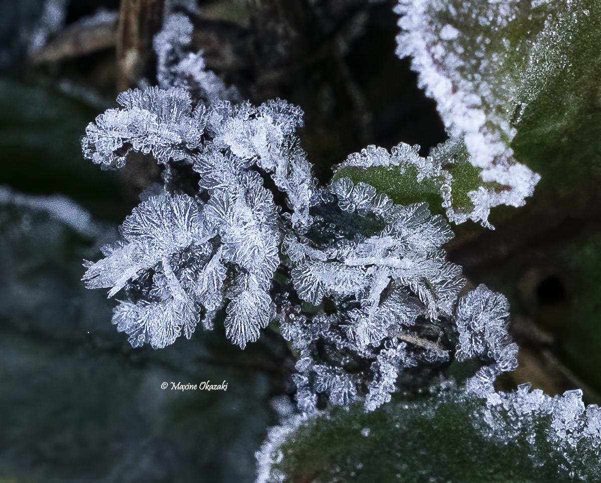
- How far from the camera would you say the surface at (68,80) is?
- ~5.8 centimetres
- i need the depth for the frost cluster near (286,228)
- ~4.7 centimetres
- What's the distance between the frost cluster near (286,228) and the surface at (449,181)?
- ~1.0 centimetres
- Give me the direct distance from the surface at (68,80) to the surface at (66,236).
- ~1.3 centimetres
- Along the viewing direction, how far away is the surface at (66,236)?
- ~5.4 centimetres
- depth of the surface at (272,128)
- ~4.7 centimetres
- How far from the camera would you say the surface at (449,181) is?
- ~4.8 centimetres
